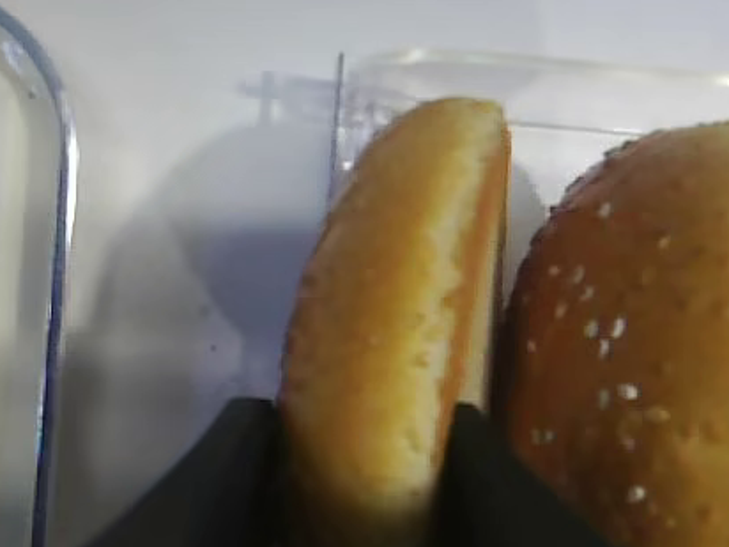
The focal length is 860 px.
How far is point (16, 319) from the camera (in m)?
0.19
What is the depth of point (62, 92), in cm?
18.5
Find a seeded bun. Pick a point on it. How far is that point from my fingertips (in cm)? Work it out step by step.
Where the fingertips would meet: pixel (360, 448), depth ≈ 12.2 cm
Seeded bun: pixel (391, 319), depth ≈ 10.1 cm
Forward = object depth - fingertip depth = 10.1 - 12.2 = -2.1 cm
Right of the fingertips ≈ 0.4 cm
Down from the fingertips ≈ -1.9 cm
Total distance = √(forward² + right² + down²) = √((-2.1)² + 0.4² + (-1.9)²) = 2.9 cm
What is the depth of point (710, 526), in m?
0.10
